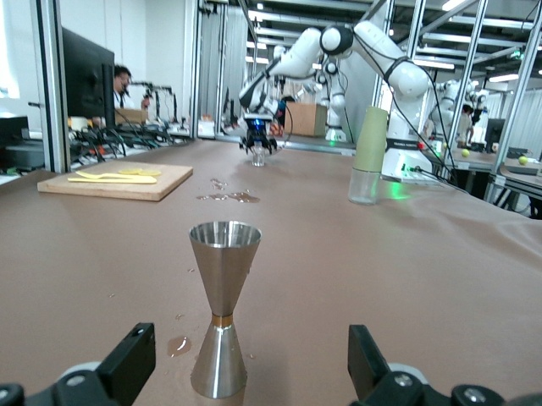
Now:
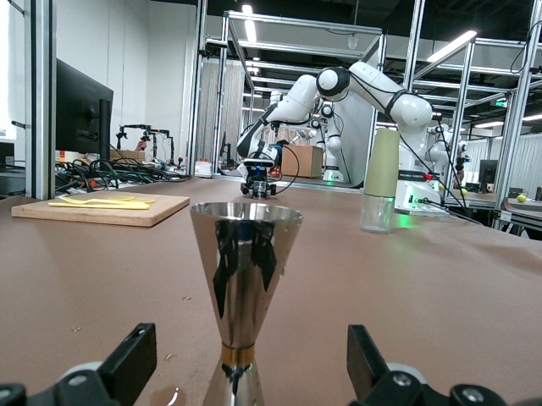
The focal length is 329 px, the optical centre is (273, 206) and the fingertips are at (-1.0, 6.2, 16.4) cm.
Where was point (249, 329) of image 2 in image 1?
[228, 304]
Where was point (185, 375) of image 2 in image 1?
[190, 329]
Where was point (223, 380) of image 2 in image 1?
[214, 334]
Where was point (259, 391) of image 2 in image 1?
[236, 341]
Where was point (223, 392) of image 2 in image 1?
[214, 341]
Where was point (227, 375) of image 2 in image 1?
[216, 331]
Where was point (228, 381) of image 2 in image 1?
[216, 335]
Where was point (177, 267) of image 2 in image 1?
[183, 242]
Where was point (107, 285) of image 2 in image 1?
[128, 258]
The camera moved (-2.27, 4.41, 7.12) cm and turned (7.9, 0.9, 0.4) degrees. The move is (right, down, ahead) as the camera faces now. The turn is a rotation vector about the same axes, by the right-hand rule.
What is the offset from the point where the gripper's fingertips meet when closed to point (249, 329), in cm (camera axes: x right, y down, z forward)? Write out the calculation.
Match in image 1: (228, 304)
Lens distortion: small
Corrected for the turn = (228, 304) rotated by (-7.9, -0.9, -0.4) degrees = (221, 357)
Parallax in x = 221 − 249 = -28 px
Pixels from centre = 221 − 273 = -52 px
Depth = (focal length × move right − pixels from centre × move ahead) ÷ parallax = (329 × (-2.27) − (-52) × 7.12) ÷ (-28) = (-746.83 − (-370.24)) ÷ (-28) = -376.59 ÷ (-28) = 13.4 cm
Right of the camera = (x − centre x) × depth ÷ focal length = (249 − 273) × 13.4 ÷ 329 = -1.0 cm
Down from the camera = (y − centre y) × depth ÷ focal length = (329 − 206) × 13.4 ÷ 329 = 5.0 cm
From the fingertips = (right, down, depth) − fingertips = (-1.0, 5.0, 13.4) − (-1.0, 6.2, 16.4) = (0.0, -1.2, -3.0) cm
Is that point where the fingertips would close? maybe
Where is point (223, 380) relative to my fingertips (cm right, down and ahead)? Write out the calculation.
Match in image 1: (214, 334)
Lens distortion: small, but the point shifts too little to triangulate reliably
Estimated depth ≈ 14.6 cm
Right of the camera = (x − centre x) × depth ÷ focal length = (223 − 273) × 14.6 ÷ 329 = -2.2 cm
Down from the camera = (y − centre y) × depth ÷ focal length = (380 − 206) × 14.6 ÷ 329 = 7.7 cm
From the fingertips = (right, down, depth) − fingertips = (-2.2, 7.7, 14.6) − (-1.0, 6.2, 16.4) = (-1.2, 1.5, -1.8) cm
Is that point where the fingertips would close? maybe
